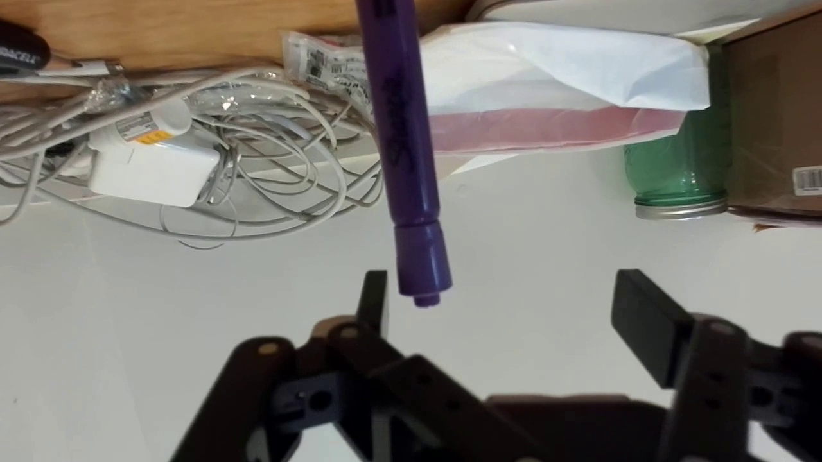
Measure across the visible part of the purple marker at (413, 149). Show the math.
Actual size ≈ 1.6 cm
Opposite edges: (380, 155), (432, 147)
Apparent size = √((432 - 380)² + (155 - 147)²) = 53 px
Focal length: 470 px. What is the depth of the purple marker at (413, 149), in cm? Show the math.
Depth = focal length · actual size / apparent size = 470 · 1.6 / 53 = 14.2 cm
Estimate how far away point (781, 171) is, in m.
0.436
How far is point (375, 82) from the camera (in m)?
0.141
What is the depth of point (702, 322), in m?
0.121
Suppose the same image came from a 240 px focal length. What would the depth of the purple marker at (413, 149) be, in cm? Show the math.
Depth = focal length · actual size / apparent size = 240 · 1.6 / 53 = 7.2 cm
